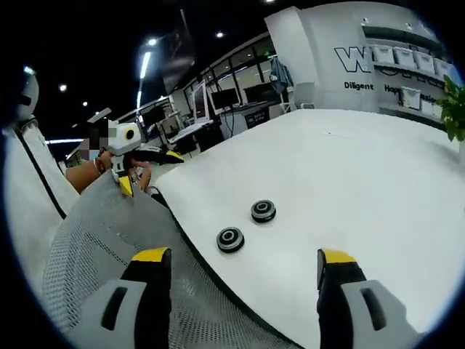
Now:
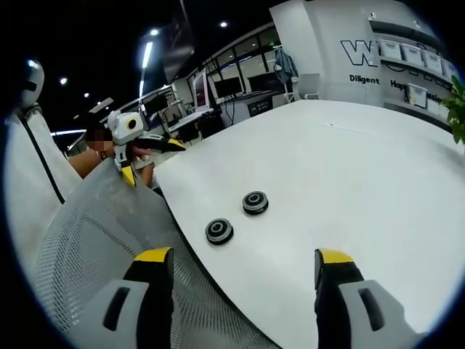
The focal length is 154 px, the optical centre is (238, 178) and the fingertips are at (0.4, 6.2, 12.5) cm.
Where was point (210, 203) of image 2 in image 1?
[216, 214]
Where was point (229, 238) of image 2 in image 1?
[241, 246]
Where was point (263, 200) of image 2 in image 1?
[271, 208]
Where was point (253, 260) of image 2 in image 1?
[265, 267]
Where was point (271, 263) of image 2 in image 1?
[282, 269]
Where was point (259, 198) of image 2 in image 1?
[266, 207]
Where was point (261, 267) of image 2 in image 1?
[273, 273]
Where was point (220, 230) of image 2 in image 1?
[231, 238]
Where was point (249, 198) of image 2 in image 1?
[257, 206]
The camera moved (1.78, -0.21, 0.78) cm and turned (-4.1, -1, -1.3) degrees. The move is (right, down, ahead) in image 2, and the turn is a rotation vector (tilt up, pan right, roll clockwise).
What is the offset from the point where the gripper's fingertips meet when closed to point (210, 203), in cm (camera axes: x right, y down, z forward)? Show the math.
Match in image 1: (216, 214)
Lens distortion: small
Without the rotation = (216, 214) rotated by (4.1, 1, 1.3) degrees = (218, 202)
Disparity in x = 218 − 210 = 8 px, too small to triangulate
Depth by eye ≈ 30.8 cm
Right of the camera ≈ -5.8 cm
Down from the camera ≈ 5.0 cm
Offset = (right, down, depth) − fingertips = (-5.8, 5.0, 30.8) − (0.4, 6.2, 12.5) = (-6.2, -1.2, 18.3) cm
Would the fingertips close on that exact spot? no
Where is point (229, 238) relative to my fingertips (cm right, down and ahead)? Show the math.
Match in image 1: (241, 246)
Lens distortion: small
Without the rotation = (241, 246) rotated by (4.1, 1, 1.3) degrees = (242, 233)
Disparity in x = 242 − 229 = 13 px
Pixels from centre = 242 − 238 = 4 px
Depth = (focal length × move right − pixels from centre × move ahead) ÷ disparity = (154 × 1.78 − 4 × 0.78) ÷ 13 = (274.12 − 3.12) ÷ 13 = 271 ÷ 13 = 20.8 cm
Right of the camera ≈ -1.3 cm
Down from the camera ≈ 8.6 cm
Offset = (right, down, depth) − fingertips = (-1.3, 8.6, 20.8) − (0.4, 6.2, 12.5) = (-1.7, 2.4, 8.3) cm
Would the fingertips close on that exact spot? no
